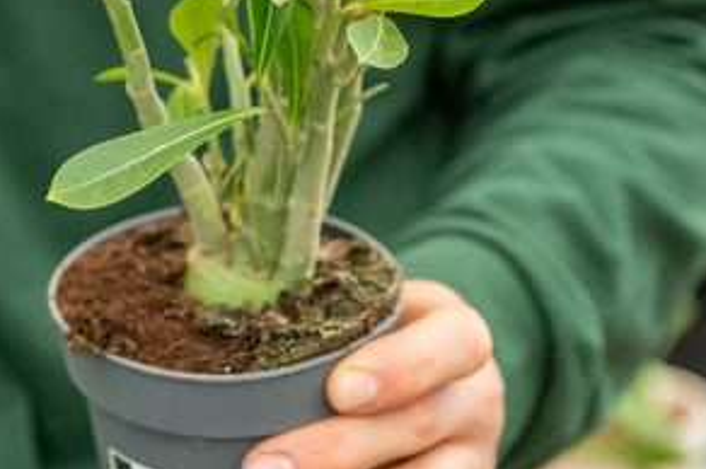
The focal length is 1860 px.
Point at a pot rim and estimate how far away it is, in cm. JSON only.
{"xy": [209, 375], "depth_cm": 52.9}
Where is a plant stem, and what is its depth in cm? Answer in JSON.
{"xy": [148, 90], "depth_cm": 52.8}
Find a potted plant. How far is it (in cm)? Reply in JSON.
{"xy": [279, 85], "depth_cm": 53.5}
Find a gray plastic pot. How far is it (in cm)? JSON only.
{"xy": [199, 467], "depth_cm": 54.7}
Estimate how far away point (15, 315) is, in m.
0.714
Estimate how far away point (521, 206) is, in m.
0.664
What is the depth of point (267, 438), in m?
0.542
